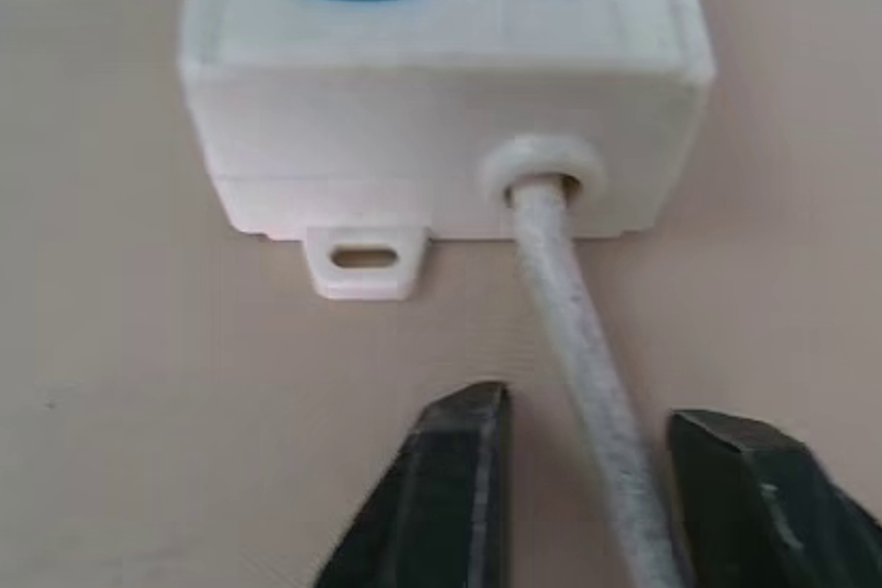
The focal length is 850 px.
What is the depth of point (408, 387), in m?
0.109
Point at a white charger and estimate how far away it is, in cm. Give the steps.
Position in the image: (432, 22)
Edge pixels: (181, 67), (713, 67)
Span in pixels = 713 - 181 = 532 px
Actual span ≈ 6.0 cm
Depth = focal length * actual span / span in pixels = 850 * 6.0 / 532 = 9.6 cm
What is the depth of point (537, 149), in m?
0.103
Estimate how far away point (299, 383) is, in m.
0.108
